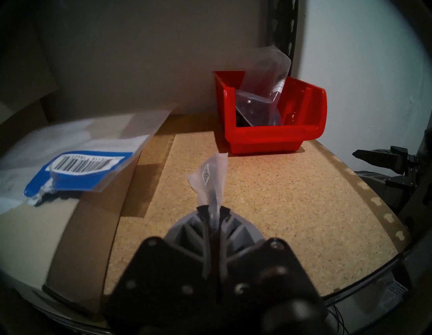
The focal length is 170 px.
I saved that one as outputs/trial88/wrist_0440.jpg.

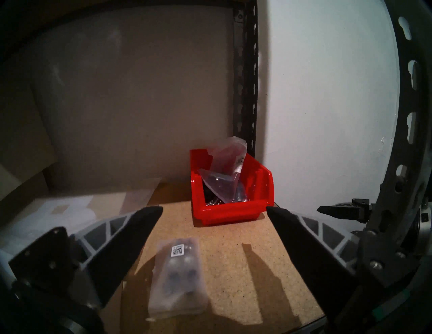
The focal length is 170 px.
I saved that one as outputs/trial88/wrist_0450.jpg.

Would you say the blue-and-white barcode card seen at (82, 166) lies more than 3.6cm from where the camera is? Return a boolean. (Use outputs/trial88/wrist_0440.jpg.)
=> true
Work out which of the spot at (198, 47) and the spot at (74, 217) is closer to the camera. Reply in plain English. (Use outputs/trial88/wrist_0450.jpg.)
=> The spot at (74, 217) is closest.
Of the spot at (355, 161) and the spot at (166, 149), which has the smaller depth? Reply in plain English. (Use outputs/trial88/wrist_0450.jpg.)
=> Should be the spot at (166, 149).
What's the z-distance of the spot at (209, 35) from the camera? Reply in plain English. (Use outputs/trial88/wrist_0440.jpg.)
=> Estimated at 25.3cm.
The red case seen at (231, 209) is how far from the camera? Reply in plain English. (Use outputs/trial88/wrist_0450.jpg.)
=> Looks like 20.6cm.
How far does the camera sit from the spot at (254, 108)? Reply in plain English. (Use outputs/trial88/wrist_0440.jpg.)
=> Roughly 19.1cm from the viewpoint.
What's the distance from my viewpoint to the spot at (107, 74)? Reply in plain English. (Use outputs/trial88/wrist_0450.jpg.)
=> Close to 28.1cm.
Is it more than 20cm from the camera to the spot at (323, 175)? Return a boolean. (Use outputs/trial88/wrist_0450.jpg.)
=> true
